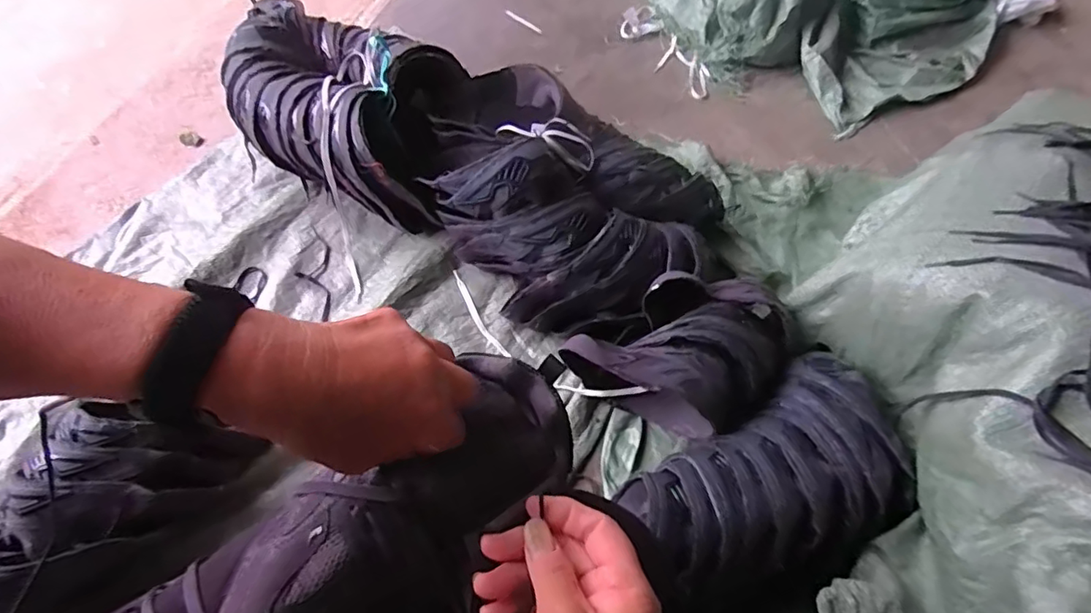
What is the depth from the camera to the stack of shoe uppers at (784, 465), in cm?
64.1
